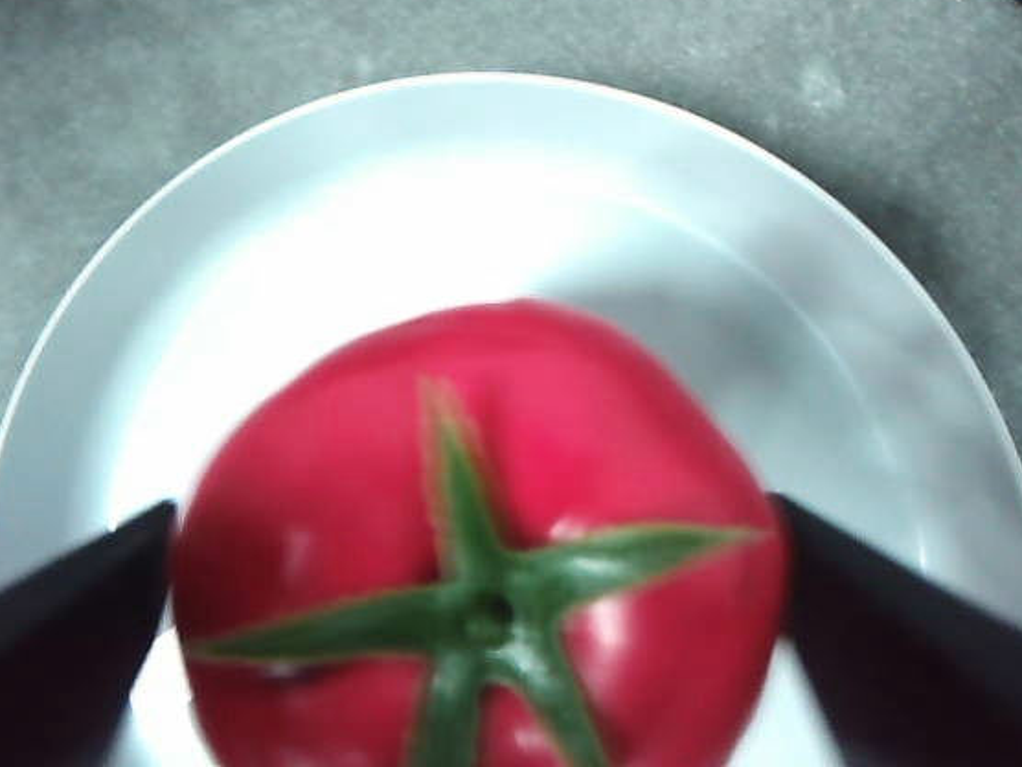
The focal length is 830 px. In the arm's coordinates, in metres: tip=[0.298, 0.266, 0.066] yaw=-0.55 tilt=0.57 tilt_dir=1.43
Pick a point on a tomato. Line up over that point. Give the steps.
Tomato: at (475, 492)
Where the gripper would land: (477, 522)
Offset right in the image ≈ 0.008 m
Offset up in the image ≈ 0.006 m
Image right, in the arm's axes = (cos(yaw), sin(yaw)) = (cos(-0.55), sin(-0.55)) = (0.853, -0.523)
Image up, in the arm's axes = (-sin(yaw), cos(yaw)) = (0.523, 0.853)
Move = offset right × image right + offset up × image up = 0.008 × (0.853, -0.523) + 0.006 × (0.523, 0.853) = (0.010, 0.001) m
Goal = tip + move = (0.298, 0.266) + (0.010, 0.001) = (0.308, 0.267) m
Length of the move = √(0.010² + 0.001²) = 0.010 m
Lined up before the move (within 0.02 m)? 0.010 < 0.02, so yes
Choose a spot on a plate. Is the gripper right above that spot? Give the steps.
Plate: at (421, 177)
Where the gripper would land: (477, 522)
Offset right in the image ≈ -0.018 m
Offset up in the image ≈ 0.063 m
Image right, in the arm's axes = (cos(yaw), sin(yaw)) = (cos(-0.55), sin(-0.55)) = (0.853, -0.523)
Image up, in the arm's axes = (-sin(yaw), cos(yaw)) = (0.523, 0.853)
Move = offset right × image right + offset up × image up = -0.018 × (0.853, -0.523) + 0.063 × (0.523, 0.853) = (0.018, 0.063) m
Goal = tip + move = (0.298, 0.266) + (0.018, 0.063) = (0.316, 0.329) m
Length of the move = √(0.018² + 0.063²) = 0.066 m
Lined up (within 0.02 m)? 0.066 ≥ 0.02, so no
